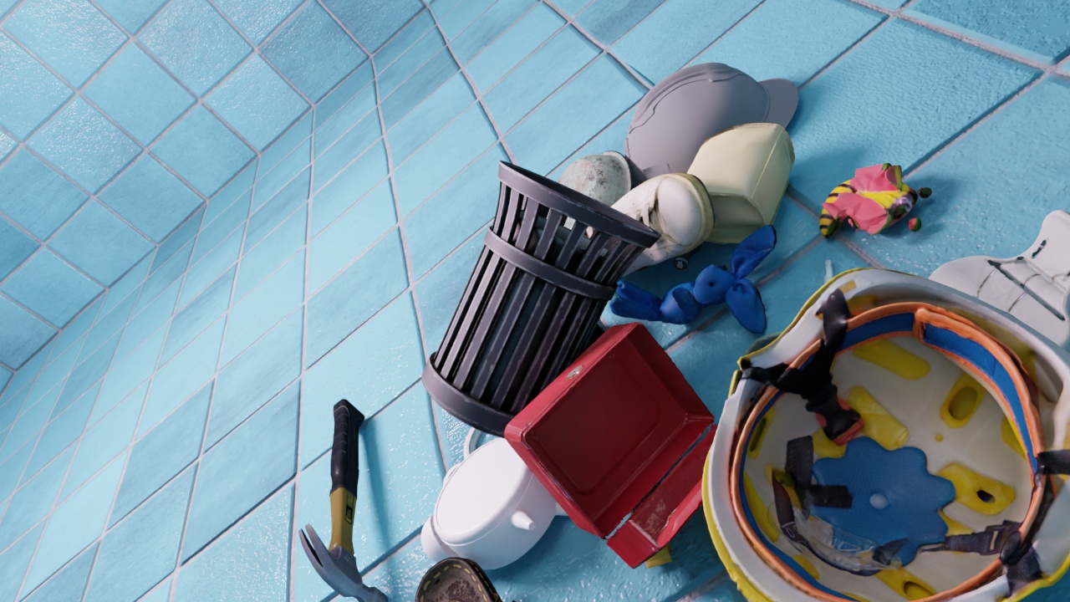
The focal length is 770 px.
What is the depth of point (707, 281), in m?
0.749
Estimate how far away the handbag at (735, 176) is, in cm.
84.0
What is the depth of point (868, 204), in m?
0.714
